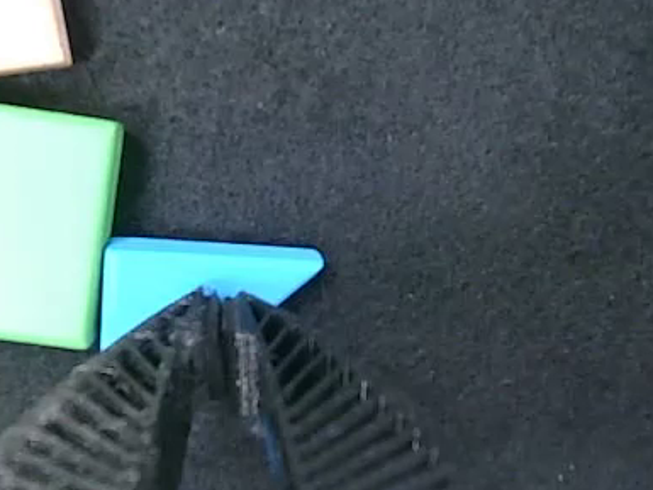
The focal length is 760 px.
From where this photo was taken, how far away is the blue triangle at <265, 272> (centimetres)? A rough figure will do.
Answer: 12
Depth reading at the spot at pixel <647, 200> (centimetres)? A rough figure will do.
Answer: 14
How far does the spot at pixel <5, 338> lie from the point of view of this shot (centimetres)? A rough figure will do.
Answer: 12
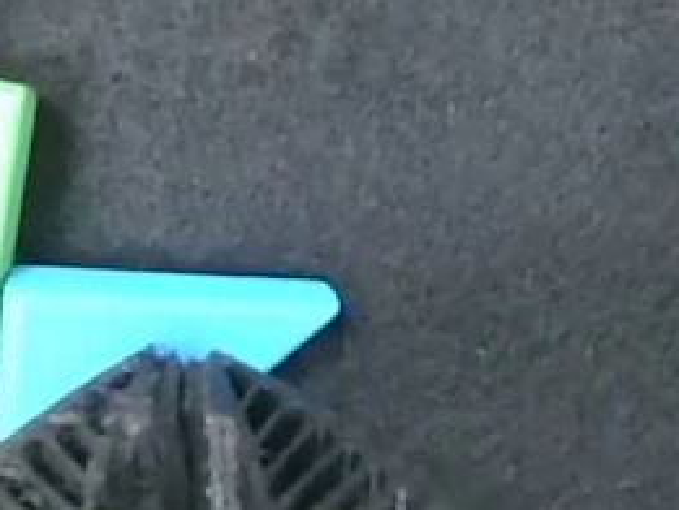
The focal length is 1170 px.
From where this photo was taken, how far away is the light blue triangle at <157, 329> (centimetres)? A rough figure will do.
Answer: 12
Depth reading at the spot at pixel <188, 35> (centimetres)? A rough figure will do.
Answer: 13
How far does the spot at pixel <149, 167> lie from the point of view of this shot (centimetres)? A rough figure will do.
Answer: 13
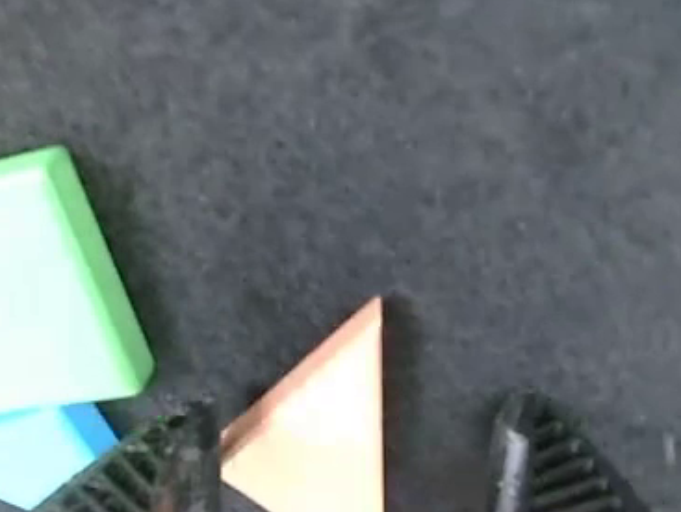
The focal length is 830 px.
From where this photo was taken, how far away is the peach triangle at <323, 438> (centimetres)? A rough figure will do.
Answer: 12
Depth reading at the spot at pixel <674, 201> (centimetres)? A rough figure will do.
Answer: 10
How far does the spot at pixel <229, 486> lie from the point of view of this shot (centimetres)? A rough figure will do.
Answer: 13
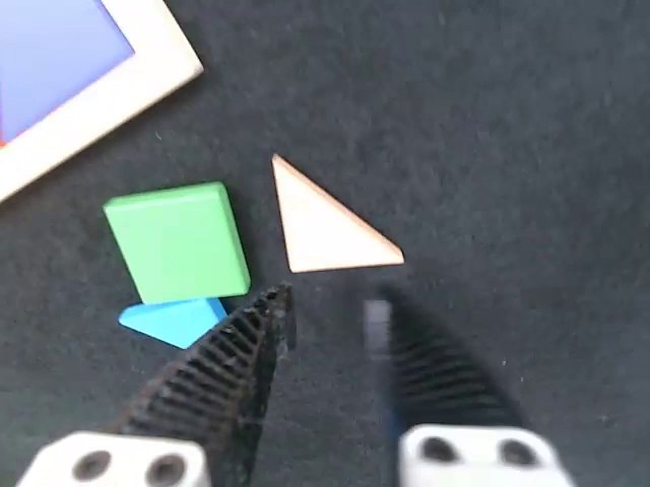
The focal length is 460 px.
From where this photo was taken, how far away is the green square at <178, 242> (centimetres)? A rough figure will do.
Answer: 14
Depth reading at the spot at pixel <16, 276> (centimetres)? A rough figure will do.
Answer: 16
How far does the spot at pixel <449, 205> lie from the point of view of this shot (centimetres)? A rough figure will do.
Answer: 14
